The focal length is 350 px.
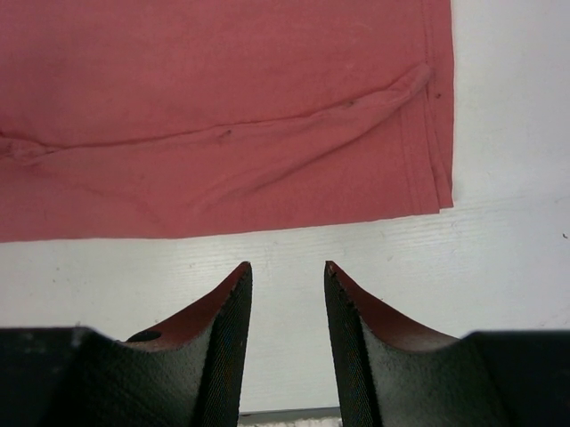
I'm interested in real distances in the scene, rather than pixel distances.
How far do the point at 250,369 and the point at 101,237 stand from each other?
8.06 inches

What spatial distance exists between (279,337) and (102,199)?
0.220 meters

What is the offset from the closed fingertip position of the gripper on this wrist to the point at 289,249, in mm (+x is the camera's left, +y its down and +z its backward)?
(1, 10, -177)

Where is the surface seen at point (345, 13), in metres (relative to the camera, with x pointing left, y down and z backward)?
(-0.043, -0.166, -0.280)

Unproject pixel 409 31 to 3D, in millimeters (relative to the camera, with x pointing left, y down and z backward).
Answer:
(-93, -149, -275)

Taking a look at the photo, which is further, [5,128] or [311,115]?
[5,128]

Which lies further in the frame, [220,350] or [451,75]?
[451,75]

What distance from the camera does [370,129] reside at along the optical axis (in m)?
0.292

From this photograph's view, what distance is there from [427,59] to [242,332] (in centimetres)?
26.0

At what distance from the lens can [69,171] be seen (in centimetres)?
34.2

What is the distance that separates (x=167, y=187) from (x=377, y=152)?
0.635ft

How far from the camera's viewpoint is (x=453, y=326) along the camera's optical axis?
12.47 inches

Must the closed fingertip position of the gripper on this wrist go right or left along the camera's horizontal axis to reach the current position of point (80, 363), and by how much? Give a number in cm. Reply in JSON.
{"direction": "left", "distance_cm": 2.0}

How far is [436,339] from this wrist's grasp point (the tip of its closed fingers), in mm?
85

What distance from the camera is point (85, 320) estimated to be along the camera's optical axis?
14.98 inches

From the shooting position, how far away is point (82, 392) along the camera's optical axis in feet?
0.115

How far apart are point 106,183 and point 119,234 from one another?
0.051m

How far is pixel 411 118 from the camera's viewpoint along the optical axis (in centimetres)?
28.6

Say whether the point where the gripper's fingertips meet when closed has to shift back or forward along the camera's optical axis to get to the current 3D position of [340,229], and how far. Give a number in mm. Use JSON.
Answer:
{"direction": "forward", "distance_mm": 166}

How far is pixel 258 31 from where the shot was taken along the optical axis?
0.292 meters

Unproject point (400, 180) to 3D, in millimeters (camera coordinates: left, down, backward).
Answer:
(-92, -33, -296)

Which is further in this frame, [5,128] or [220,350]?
[5,128]

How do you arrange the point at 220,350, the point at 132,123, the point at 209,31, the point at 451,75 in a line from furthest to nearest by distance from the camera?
the point at 132,123
the point at 209,31
the point at 451,75
the point at 220,350

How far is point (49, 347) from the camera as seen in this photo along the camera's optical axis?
0.109 ft

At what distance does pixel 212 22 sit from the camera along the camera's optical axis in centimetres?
29.6

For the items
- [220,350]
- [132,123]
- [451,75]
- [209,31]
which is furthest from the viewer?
[132,123]

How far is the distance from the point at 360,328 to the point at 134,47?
0.332 metres
